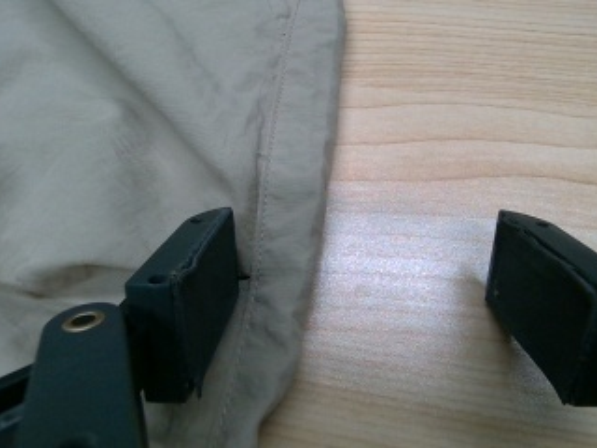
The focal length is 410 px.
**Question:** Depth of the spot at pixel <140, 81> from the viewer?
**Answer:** 13.3 cm

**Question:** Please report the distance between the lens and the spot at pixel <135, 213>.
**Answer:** 10.5 cm

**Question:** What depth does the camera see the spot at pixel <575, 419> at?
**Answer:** 8.8 cm

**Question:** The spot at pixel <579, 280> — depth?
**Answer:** 6.2 cm

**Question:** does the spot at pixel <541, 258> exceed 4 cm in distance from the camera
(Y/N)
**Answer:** Y

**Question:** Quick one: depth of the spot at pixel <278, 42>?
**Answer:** 14.2 cm

